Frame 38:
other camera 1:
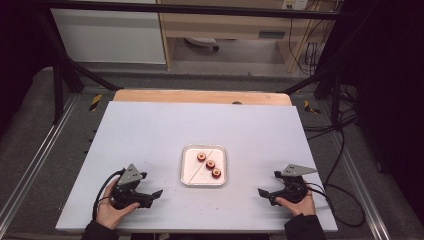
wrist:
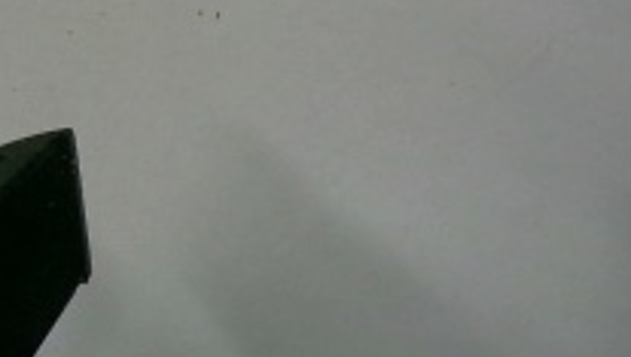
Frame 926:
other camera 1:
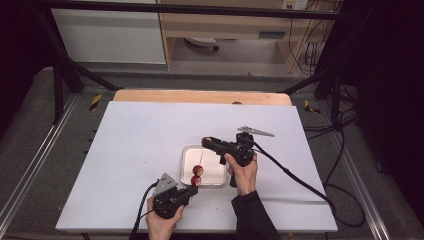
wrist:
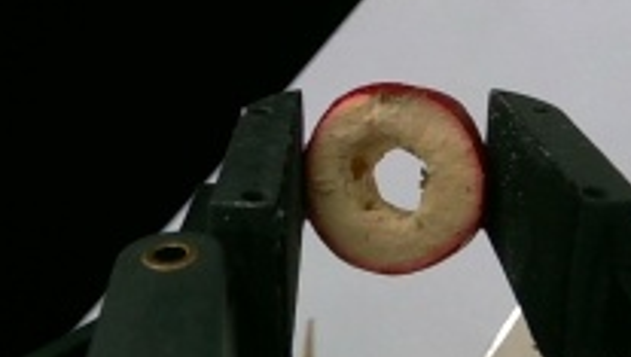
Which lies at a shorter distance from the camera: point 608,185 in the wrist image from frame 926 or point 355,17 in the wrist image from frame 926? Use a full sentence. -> Of point 608,185 in the wrist image from frame 926 and point 355,17 in the wrist image from frame 926, the lower depth value goes to point 608,185 in the wrist image from frame 926.
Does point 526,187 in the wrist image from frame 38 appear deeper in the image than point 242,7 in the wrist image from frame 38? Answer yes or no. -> no
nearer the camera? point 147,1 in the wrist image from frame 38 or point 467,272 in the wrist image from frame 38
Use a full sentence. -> Comparing how far point 147,1 in the wrist image from frame 38 and point 467,272 in the wrist image from frame 38 are from the camera, the nearer is point 467,272 in the wrist image from frame 38.
